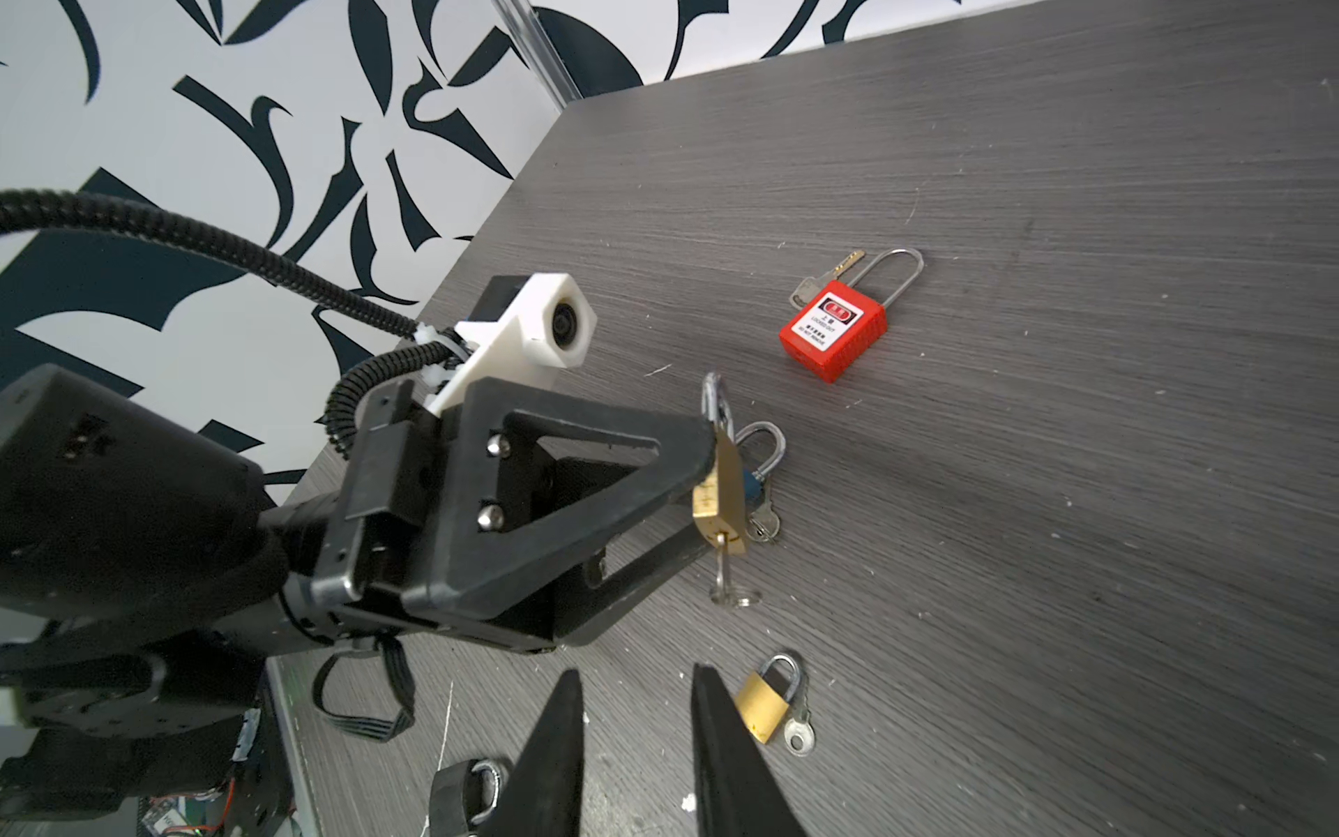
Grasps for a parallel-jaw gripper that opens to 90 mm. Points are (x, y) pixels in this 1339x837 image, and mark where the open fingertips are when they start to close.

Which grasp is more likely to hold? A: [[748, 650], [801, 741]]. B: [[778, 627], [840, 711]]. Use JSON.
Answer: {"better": "A", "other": "slips"}

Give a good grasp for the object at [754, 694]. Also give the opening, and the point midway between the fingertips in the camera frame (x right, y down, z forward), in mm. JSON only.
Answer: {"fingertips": [[746, 646], [813, 737]], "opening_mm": 43, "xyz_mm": [63, 114, 214]}

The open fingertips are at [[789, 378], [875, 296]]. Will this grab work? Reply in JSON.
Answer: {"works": true}

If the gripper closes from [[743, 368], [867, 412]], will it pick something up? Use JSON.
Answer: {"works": false, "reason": "slips"}

